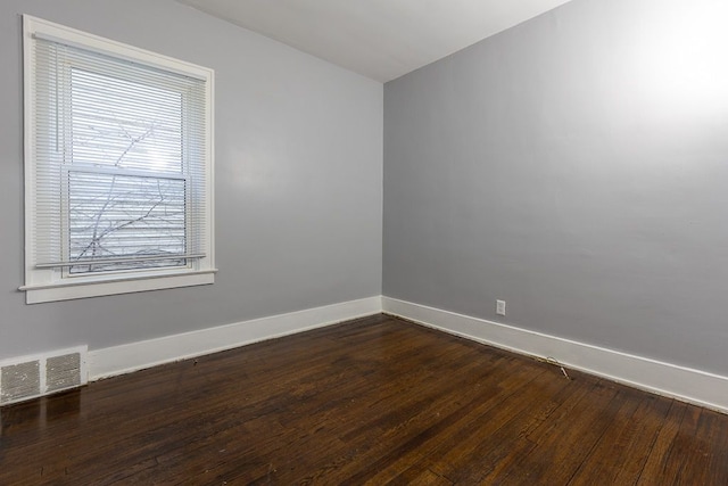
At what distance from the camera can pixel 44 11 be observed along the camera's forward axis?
6.72 feet

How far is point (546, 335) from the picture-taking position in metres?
2.66

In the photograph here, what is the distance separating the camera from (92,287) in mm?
2244

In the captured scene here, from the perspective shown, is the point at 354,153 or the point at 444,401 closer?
the point at 444,401

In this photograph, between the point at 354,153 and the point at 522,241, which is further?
the point at 354,153

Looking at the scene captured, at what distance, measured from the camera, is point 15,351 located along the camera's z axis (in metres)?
2.02

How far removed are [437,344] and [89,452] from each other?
7.79 ft

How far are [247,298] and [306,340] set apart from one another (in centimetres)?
64

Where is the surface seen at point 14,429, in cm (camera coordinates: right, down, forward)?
(-175, 93, 170)

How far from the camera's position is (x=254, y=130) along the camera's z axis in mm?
2920

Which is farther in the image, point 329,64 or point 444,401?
point 329,64

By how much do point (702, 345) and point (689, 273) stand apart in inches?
16.8

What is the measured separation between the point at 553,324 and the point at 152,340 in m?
2.99

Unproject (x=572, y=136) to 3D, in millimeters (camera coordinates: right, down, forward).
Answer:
(1525, -781, 2486)

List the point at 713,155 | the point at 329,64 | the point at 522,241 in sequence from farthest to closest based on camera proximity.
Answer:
the point at 329,64
the point at 522,241
the point at 713,155

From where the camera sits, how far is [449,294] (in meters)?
3.32

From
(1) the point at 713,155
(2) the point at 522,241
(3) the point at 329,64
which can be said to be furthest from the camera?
(3) the point at 329,64

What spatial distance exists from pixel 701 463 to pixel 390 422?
4.59 feet

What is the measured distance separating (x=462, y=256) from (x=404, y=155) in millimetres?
1286

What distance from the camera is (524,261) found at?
109 inches

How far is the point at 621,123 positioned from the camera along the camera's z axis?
2271 mm

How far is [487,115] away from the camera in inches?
117

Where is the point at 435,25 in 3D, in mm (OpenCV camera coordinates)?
(572, -1747, 2736)
